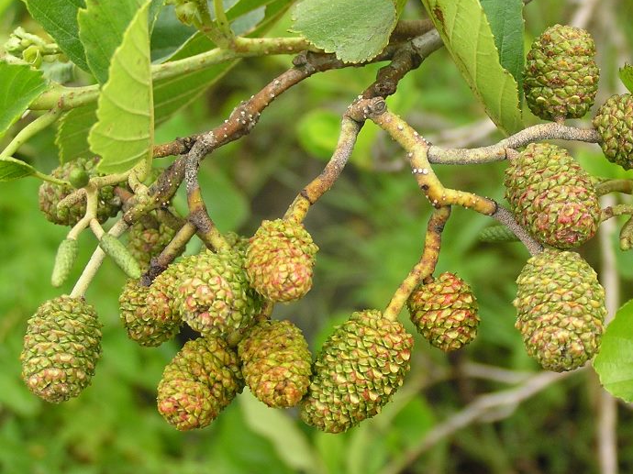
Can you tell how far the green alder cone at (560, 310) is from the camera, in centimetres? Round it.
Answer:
about 21 centimetres
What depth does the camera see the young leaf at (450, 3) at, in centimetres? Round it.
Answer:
about 22 centimetres
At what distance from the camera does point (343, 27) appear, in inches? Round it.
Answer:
about 10 inches
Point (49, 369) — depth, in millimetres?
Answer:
about 224 millimetres
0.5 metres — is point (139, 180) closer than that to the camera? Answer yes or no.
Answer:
yes
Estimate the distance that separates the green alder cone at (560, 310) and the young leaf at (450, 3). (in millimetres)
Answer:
about 54 millimetres
